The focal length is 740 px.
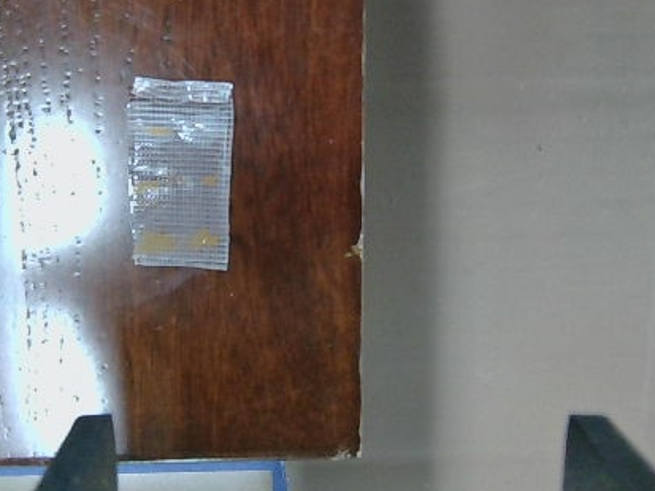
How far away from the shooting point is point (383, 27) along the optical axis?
423 mm

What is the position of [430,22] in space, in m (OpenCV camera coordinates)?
(0.059, -0.128, 0.425)

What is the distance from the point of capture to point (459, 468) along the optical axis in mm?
506

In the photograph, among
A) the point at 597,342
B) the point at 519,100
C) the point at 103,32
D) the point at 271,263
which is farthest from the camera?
the point at 597,342

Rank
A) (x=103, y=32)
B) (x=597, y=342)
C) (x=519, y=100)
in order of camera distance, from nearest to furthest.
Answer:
(x=103, y=32) → (x=519, y=100) → (x=597, y=342)

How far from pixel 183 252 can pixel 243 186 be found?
29mm

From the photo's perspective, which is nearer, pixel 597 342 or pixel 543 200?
pixel 543 200

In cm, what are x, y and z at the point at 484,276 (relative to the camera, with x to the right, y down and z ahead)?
(9.7, 1.9, 47.0)

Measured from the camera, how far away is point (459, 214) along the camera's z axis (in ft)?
1.50

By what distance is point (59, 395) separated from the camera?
0.25m

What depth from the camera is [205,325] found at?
0.24m

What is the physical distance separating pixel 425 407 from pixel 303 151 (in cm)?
30.3

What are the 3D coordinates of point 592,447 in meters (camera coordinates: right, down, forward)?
(0.046, 0.035, 0.135)

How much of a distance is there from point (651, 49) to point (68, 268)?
0.36m

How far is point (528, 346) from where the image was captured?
1.594 ft

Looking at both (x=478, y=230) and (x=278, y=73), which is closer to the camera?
(x=278, y=73)

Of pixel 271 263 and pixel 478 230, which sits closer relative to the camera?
pixel 271 263

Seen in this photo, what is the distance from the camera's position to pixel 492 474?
20.08 inches

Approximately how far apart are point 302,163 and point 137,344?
8.1 centimetres

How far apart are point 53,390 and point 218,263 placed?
2.82 inches

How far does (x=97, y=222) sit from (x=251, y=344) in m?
0.06

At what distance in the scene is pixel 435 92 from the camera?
436 millimetres

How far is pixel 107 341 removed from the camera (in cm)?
24.2
